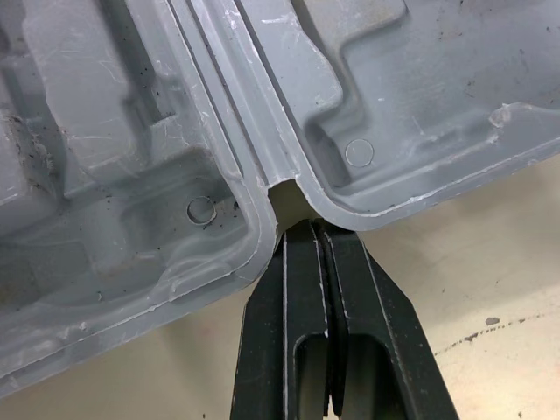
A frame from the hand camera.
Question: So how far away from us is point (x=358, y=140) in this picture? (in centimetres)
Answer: It's about 9.6 cm away.

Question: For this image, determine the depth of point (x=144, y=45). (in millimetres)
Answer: That's 94 mm.

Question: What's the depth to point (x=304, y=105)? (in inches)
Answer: Depth: 3.4 in.

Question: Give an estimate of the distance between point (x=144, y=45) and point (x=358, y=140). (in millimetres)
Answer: approx 65 mm

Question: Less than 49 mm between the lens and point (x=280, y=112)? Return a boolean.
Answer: False

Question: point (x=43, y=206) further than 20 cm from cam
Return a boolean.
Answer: False

